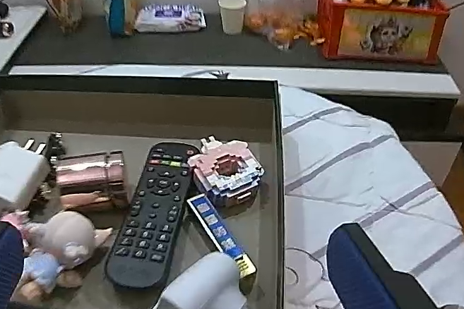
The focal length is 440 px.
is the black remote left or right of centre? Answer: Left
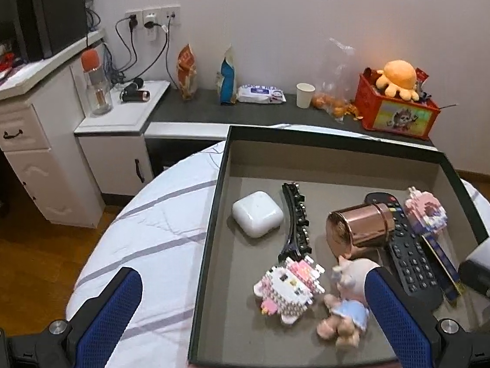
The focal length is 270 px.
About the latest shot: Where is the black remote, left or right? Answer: Right
